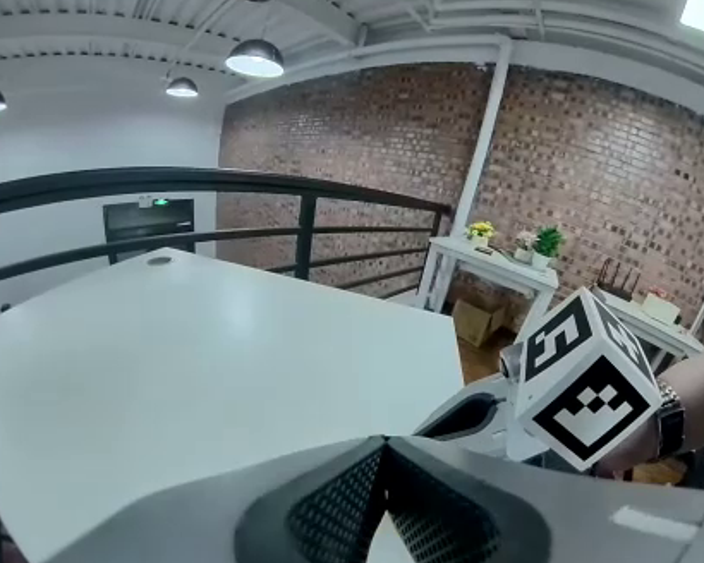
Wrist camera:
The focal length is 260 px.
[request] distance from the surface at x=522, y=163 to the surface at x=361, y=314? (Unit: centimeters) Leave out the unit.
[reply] 226.6
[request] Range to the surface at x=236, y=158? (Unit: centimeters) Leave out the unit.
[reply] 496.8
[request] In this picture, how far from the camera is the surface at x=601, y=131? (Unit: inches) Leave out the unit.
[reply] 55.1
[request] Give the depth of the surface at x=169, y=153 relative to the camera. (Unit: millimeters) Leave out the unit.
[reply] 4597
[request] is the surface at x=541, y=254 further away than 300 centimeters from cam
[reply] no
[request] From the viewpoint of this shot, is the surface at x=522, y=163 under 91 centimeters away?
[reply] no
